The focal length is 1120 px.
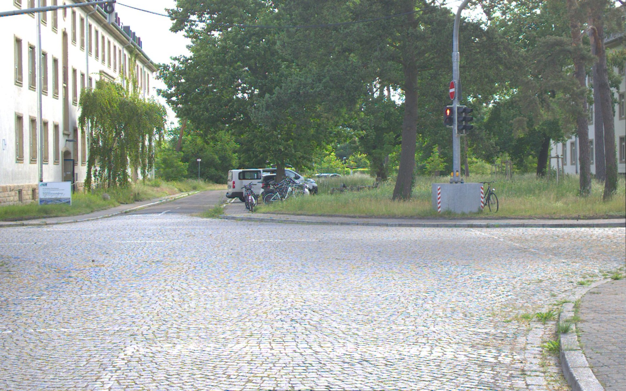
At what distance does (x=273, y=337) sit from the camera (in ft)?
33.4

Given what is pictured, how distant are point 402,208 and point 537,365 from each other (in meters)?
27.6

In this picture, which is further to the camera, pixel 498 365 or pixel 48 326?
pixel 48 326

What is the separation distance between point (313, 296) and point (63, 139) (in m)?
46.7

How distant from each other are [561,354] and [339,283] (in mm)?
5872

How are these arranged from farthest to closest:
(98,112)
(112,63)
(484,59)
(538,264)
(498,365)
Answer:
(112,63), (98,112), (484,59), (538,264), (498,365)

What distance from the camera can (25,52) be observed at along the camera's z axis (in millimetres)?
49680

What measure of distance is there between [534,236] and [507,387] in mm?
17771

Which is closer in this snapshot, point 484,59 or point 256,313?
point 256,313

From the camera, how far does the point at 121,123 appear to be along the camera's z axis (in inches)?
2537

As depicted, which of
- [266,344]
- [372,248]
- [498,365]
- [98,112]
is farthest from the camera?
[98,112]

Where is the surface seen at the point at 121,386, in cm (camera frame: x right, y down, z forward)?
(-133, 136, 784)

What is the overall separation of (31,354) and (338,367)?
2.67 metres

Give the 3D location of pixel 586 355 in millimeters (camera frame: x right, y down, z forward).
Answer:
(2224, 1318, 9025)

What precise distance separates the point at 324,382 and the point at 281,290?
6076 millimetres

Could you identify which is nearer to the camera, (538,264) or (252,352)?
(252,352)

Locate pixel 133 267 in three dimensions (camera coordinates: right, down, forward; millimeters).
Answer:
(-2855, 1211, 17994)

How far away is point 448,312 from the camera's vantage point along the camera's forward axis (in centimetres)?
1231

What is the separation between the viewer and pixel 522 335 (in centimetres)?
1078

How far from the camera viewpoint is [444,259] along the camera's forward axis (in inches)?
762

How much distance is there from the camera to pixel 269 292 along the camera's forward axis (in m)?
14.1

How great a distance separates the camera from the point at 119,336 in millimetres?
10418

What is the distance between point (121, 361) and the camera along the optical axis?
8988 millimetres
